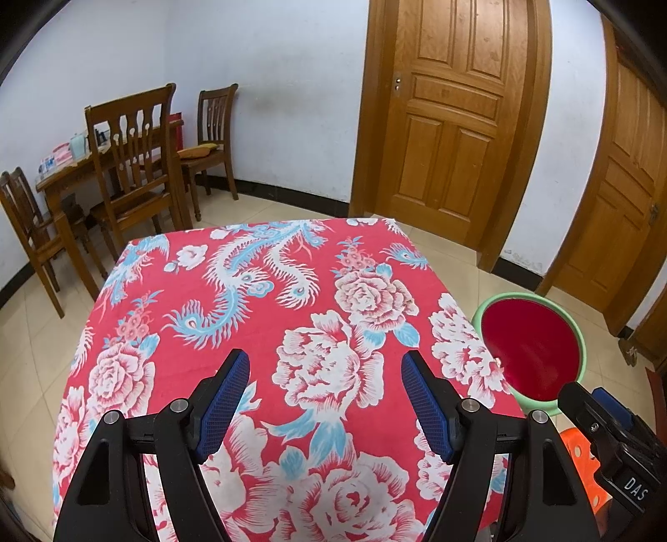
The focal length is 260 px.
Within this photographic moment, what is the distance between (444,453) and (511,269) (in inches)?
63.90

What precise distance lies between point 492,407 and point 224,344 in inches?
12.62

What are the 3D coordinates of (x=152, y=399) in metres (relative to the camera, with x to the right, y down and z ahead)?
(-0.188, 0.123, 0.210)

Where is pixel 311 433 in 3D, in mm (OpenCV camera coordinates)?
(-15, 137, 211)

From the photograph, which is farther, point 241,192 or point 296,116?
point 241,192

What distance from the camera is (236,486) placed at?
0.535 ft

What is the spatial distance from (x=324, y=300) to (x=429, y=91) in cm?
149.5

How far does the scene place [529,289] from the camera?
4.126ft

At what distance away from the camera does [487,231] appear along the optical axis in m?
1.35

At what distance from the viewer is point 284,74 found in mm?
1199

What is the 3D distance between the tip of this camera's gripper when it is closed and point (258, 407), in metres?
0.14

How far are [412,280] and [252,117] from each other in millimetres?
1736

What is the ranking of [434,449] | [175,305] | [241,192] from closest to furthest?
[434,449] → [175,305] → [241,192]

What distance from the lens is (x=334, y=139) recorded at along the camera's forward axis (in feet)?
4.52

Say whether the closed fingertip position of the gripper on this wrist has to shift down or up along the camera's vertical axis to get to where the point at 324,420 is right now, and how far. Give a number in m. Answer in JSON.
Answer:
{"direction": "down", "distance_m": 0.093}

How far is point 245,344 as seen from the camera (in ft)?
0.92

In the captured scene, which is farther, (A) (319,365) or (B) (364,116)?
(B) (364,116)

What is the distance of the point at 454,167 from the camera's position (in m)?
1.31

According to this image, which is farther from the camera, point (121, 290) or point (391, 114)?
point (391, 114)

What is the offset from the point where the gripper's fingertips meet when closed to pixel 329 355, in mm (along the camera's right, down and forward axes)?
(2, 43, 148)

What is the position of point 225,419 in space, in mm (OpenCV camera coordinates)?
(-38, 50, 81)

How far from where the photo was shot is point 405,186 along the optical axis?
5.067 feet

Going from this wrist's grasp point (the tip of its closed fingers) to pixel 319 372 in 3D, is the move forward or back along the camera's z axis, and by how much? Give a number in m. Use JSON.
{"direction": "forward", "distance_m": 0.131}

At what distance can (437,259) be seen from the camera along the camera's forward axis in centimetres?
141.4

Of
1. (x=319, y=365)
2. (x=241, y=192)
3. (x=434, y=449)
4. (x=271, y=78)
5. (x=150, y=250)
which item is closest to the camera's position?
(x=434, y=449)

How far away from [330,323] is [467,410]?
24.9 centimetres

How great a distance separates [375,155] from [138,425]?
1627mm
